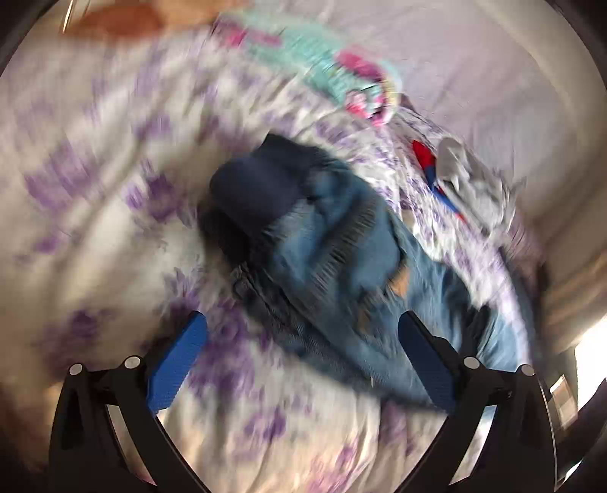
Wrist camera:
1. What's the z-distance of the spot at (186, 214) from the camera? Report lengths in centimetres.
12.5
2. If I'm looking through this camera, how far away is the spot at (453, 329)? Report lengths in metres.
0.205
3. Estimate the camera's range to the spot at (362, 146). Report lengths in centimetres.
30.4
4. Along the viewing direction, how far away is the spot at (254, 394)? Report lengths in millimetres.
95
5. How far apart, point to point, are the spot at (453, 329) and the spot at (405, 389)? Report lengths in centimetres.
13.4
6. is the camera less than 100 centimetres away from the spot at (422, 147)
yep
